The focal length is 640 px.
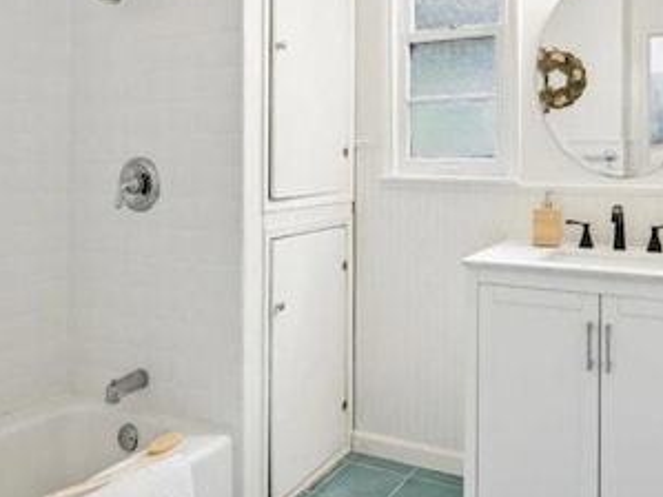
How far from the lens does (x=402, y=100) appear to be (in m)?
2.59

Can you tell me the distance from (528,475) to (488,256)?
65 centimetres

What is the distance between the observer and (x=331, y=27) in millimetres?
2456

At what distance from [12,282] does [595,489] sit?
199 cm

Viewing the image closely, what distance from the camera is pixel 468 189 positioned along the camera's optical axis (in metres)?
2.44

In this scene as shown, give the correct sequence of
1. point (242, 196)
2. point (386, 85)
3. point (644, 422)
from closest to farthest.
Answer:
point (644, 422), point (242, 196), point (386, 85)

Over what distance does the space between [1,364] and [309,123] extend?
133cm

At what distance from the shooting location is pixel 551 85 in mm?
2242

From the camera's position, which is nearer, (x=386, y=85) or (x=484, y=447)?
(x=484, y=447)

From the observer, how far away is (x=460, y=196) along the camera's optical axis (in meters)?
2.46

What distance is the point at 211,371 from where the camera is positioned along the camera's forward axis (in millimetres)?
2238

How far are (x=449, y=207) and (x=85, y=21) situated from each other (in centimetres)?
153

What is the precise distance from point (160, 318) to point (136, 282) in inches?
6.3

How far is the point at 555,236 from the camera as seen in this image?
2.21 meters

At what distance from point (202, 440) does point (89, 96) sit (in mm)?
1273

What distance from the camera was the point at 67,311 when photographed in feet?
8.36

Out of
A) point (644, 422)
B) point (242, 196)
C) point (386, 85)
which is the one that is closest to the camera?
point (644, 422)

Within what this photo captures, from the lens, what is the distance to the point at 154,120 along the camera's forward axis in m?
2.25

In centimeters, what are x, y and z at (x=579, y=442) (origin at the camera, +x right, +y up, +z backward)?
(72, -54, -187)

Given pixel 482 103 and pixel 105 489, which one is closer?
pixel 105 489

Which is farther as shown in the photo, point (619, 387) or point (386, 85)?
point (386, 85)

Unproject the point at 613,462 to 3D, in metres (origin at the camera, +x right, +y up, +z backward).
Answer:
(0.79, -0.59, -1.84)

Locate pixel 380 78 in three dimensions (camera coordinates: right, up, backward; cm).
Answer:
(20, 70, -257)
